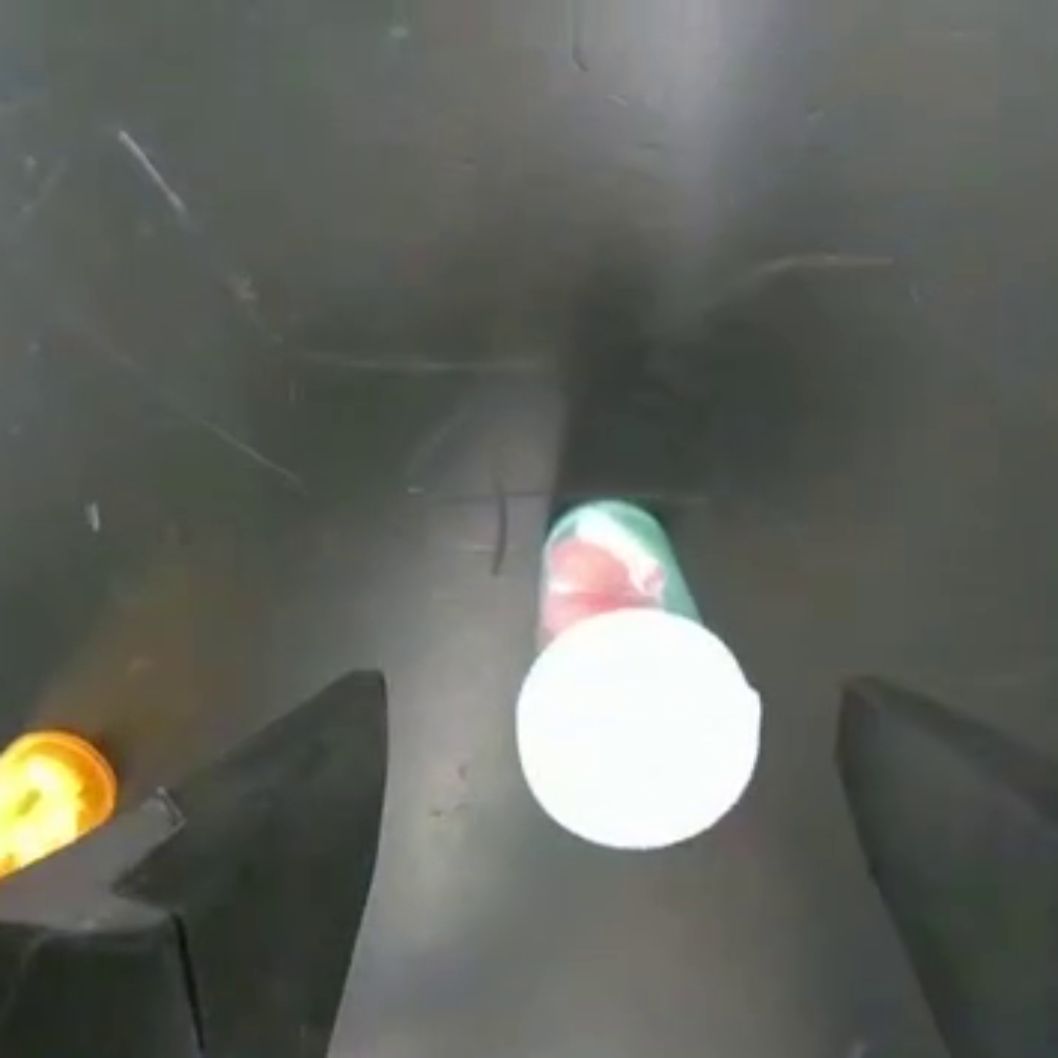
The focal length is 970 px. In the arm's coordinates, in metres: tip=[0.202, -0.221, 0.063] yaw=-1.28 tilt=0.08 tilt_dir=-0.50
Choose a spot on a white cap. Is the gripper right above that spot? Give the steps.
White cap: at (636, 710)
Where the gripper would land: (612, 690)
Error right in the image ≈ 0.003 m
Error up in the image ≈ -0.003 m
Image right, in the arm's axes = (cos(yaw), sin(yaw)) = (cos(-1.28), sin(-1.28)) = (0.287, -0.958)
Image up, in the arm's axes = (-sin(yaw), cos(yaw)) = (0.958, 0.287)
Move = error right * image right + error up * image up = 0.003 * (0.287, -0.958) + (-0.003) * (0.958, 0.287) = (-0.002, -0.004) m
Target = tip + move = (0.202, -0.221) + (-0.002, -0.004) = (0.200, -0.225) m
Distance to move = sqrt((-0.002)^2 + (-0.004)^2) = 0.004 m
Lined up (within 0.02 m)? 0.004 < 0.02, so yes
